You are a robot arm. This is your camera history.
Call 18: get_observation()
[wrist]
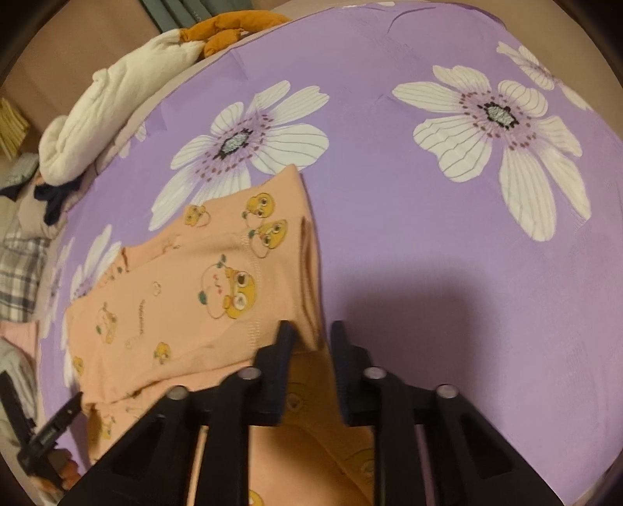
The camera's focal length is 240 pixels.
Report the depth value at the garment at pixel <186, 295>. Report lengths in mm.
160mm
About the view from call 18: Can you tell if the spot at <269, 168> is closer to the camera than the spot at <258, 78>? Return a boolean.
true
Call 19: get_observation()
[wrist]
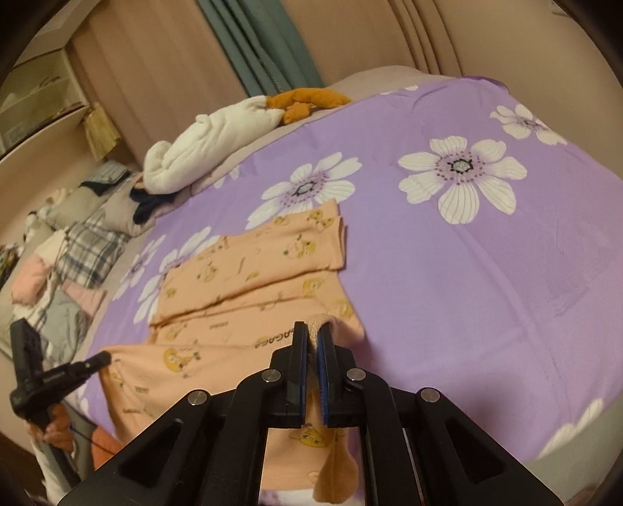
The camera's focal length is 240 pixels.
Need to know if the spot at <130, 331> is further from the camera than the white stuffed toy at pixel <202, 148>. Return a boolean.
false
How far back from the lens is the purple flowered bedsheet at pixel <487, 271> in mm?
185mm
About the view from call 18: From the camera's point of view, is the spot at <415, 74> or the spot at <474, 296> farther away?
the spot at <415, 74>
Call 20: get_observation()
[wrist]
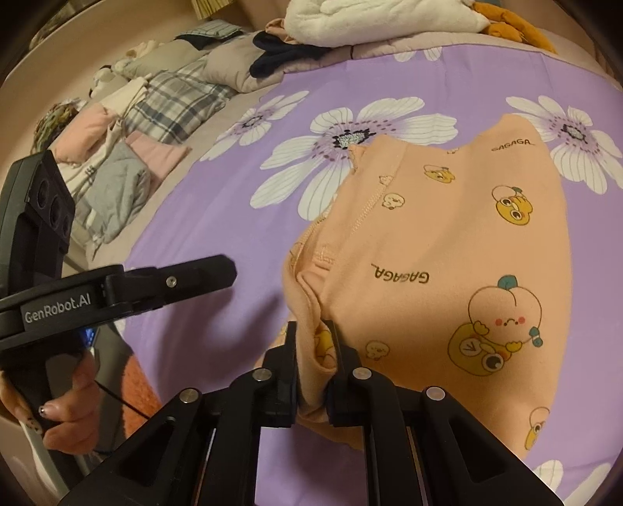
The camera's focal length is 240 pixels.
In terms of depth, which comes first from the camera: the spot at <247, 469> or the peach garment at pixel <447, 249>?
the spot at <247, 469>
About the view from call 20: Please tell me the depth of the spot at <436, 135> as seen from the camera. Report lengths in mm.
207mm
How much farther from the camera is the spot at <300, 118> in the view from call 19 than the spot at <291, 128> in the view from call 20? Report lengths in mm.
373mm
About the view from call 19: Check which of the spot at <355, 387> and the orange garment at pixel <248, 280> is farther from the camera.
the orange garment at pixel <248, 280>
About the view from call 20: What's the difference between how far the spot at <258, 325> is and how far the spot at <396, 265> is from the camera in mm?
56mm
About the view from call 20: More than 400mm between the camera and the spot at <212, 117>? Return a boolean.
true
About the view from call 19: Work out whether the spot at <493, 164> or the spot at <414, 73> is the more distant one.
the spot at <414, 73>
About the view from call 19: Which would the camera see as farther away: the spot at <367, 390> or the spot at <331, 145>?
the spot at <331, 145>
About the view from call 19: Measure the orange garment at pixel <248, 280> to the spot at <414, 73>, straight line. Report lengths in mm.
1198mm
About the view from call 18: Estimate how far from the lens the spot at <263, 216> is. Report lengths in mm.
161mm
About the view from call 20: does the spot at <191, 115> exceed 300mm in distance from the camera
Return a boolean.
true
